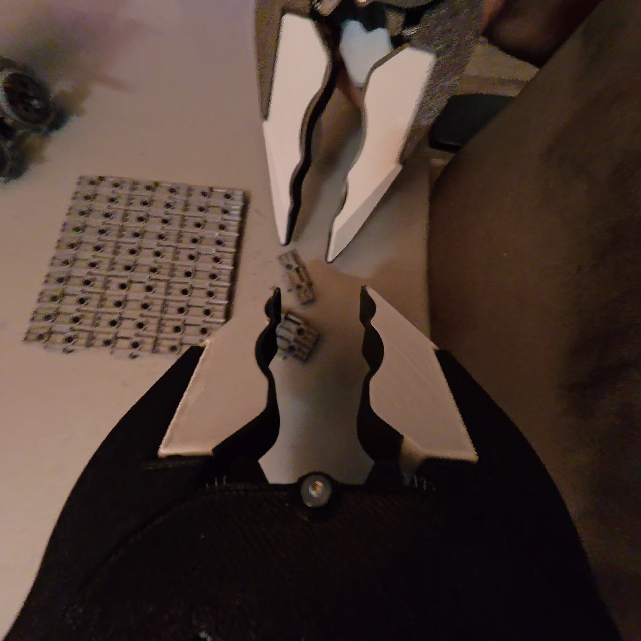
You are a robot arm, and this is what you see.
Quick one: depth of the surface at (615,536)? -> 112 mm
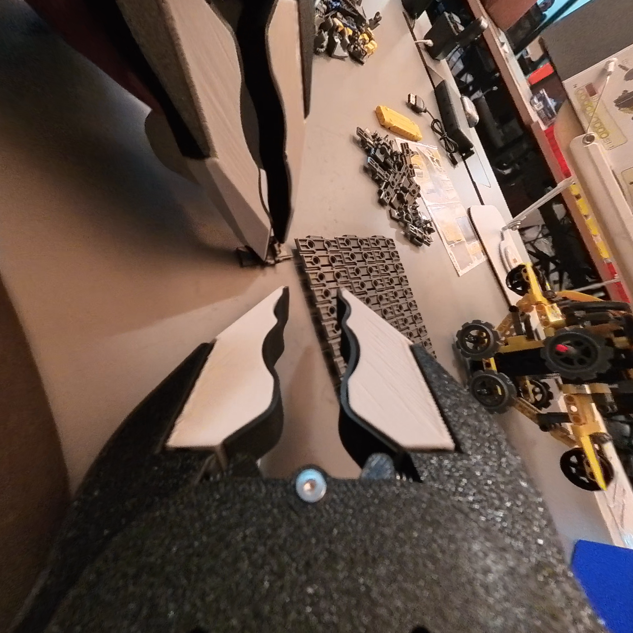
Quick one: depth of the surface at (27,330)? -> 97 mm
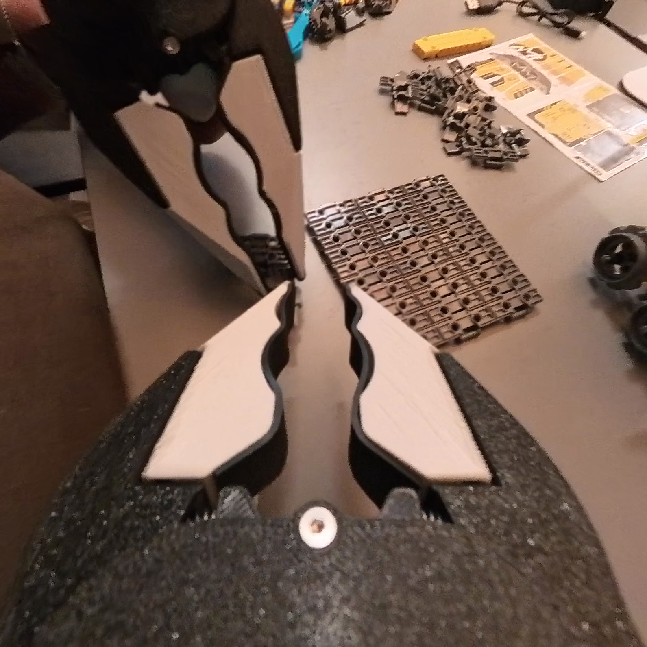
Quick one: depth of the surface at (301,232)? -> 174 mm
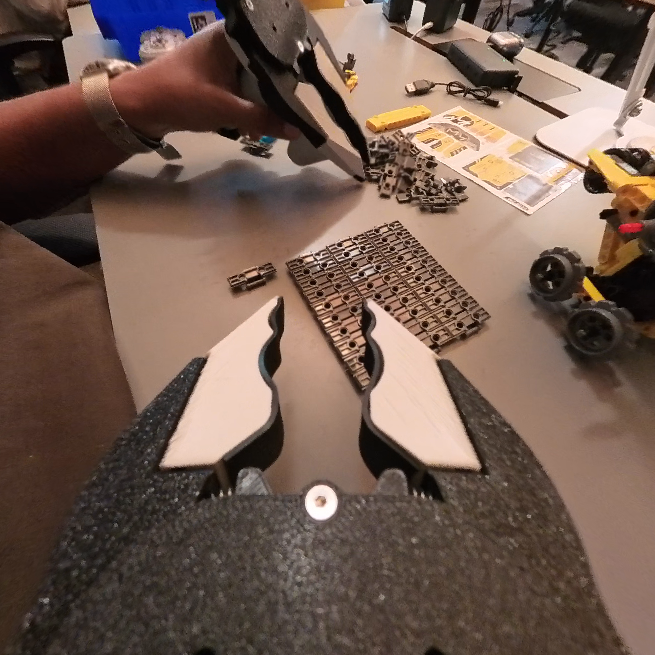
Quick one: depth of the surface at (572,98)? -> 414 mm
